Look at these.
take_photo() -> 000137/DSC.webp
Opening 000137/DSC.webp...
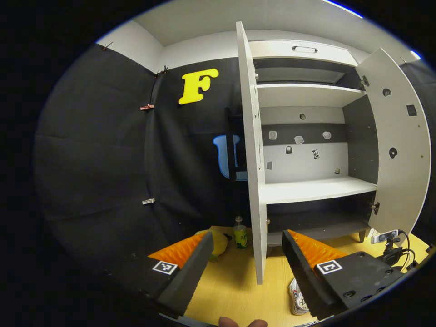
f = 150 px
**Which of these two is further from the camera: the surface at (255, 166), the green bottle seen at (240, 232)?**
The green bottle seen at (240, 232)

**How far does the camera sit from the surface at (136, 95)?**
789 mm

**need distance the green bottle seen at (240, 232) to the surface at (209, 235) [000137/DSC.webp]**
531 mm

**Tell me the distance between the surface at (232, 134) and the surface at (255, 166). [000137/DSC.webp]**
666 mm

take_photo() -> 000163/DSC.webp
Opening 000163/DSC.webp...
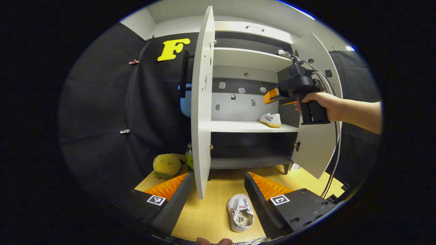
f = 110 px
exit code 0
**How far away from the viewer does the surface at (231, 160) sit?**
528 mm

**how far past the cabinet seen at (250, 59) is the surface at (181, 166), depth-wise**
166 mm

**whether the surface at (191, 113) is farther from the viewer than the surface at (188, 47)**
No

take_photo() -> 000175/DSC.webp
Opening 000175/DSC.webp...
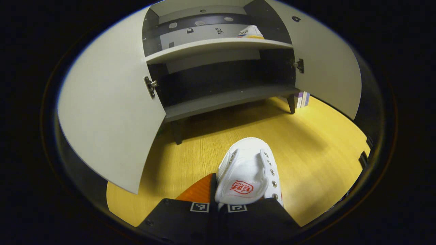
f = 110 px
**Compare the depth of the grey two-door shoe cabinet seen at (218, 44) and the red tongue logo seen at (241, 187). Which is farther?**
The grey two-door shoe cabinet

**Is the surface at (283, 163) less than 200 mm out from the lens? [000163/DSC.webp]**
No

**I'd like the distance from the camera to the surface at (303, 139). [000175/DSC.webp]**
264 mm

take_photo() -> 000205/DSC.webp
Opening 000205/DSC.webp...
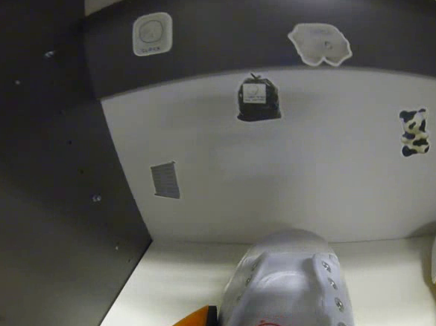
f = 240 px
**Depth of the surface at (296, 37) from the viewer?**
144 mm

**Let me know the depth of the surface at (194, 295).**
188 mm

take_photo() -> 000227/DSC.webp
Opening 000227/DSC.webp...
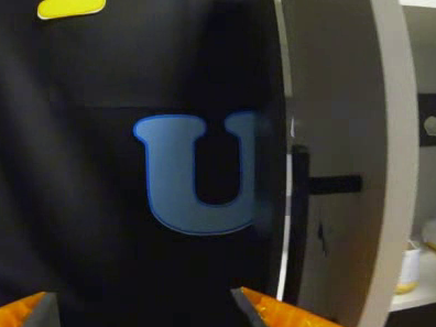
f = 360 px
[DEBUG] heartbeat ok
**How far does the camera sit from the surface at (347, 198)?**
202 mm

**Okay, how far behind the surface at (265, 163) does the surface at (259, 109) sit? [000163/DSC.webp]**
243 mm

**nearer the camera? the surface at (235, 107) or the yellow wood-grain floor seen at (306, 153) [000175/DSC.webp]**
The yellow wood-grain floor seen at (306, 153)

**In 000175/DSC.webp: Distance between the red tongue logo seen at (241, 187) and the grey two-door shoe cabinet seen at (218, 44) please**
336 mm

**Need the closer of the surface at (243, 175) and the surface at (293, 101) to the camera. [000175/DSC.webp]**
The surface at (243, 175)

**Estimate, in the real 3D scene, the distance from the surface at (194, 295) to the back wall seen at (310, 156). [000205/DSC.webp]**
177 mm

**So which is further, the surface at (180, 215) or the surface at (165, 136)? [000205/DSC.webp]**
The surface at (180, 215)

